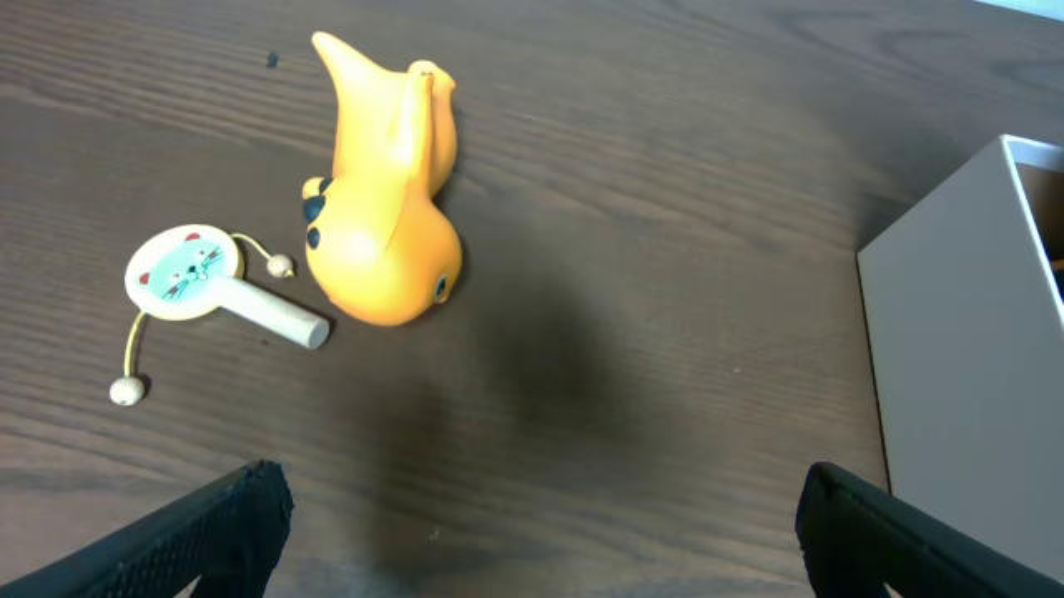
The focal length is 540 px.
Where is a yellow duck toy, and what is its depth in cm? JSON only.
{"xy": [383, 238], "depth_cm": 21.7}
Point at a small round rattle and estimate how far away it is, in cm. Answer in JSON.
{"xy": [187, 266], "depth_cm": 25.8}
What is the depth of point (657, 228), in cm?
31.9
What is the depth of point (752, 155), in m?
0.360
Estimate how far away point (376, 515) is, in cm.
22.6
